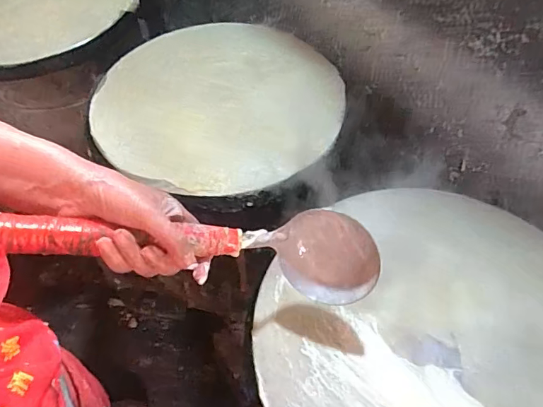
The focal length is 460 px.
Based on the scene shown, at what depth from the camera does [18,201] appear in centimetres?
36.0

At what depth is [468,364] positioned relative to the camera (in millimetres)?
476

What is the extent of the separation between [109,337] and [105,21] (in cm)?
95.6

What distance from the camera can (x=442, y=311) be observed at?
0.506m

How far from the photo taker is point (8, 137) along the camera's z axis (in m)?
0.352

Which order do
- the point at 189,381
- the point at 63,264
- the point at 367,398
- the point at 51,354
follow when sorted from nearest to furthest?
the point at 51,354 < the point at 367,398 < the point at 189,381 < the point at 63,264

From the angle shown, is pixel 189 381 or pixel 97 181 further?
pixel 189 381

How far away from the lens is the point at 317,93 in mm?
718

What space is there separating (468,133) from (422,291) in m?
0.375

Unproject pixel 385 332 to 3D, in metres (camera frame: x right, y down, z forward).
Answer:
(0.118, 0.134, 0.490)

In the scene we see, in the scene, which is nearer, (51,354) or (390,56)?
(51,354)

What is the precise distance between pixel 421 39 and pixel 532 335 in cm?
50.0

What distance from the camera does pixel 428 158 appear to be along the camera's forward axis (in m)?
0.871

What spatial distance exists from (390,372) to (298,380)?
9.1 centimetres

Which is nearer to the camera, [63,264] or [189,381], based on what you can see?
[189,381]

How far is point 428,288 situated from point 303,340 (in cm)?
15.4

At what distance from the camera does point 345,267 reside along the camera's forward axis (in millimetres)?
458

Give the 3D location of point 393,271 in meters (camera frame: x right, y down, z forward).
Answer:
(0.138, 0.078, 0.538)

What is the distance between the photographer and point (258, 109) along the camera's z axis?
0.680 m

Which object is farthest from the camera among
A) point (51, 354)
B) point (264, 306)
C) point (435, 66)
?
point (435, 66)

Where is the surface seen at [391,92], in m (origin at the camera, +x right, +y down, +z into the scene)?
(0.224, -0.209, 0.885)

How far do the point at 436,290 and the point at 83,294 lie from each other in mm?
1261

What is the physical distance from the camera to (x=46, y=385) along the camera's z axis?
1.079ft
